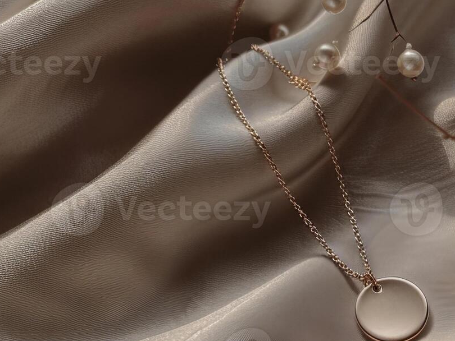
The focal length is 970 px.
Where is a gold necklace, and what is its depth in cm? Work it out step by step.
Position in the image: (377, 296)
Opposite edges: (252, 45), (408, 340)
Span in the image = √((408 − 252)² + (340 − 45)²) = 334 px
Physical span ≈ 6.8 cm
Distance from the camera = focal length × physical span ÷ span in the image = 970 × 6.8 ÷ 334 = 19.7 cm
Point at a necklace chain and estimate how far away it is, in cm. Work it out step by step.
Position in the image: (281, 179)
Opposite edges: (252, 45), (375, 289)
Span in the image = √((375 − 252)² + (289 − 45)²) = 273 px
Physical span ≈ 6.3 cm
Distance from the camera = focal length × physical span ÷ span in the image = 970 × 6.3 ÷ 273 = 22.4 cm
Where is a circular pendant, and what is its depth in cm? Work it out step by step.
Position in the image: (392, 311)
Opposite edges: (354, 312), (426, 309)
Span in the image = √((426 − 354)² + (312 − 309)²) = 72 px
Physical span ≈ 1.5 cm
Distance from the camera = focal length × physical span ÷ span in the image = 970 × 1.5 ÷ 72 = 20.2 cm
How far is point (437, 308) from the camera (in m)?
0.200
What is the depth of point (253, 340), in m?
0.187
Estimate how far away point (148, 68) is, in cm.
22.2
